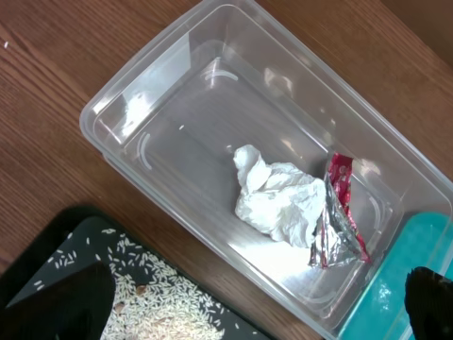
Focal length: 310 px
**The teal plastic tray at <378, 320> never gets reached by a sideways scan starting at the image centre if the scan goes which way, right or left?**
Left

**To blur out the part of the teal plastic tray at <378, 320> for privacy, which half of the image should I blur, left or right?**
Right

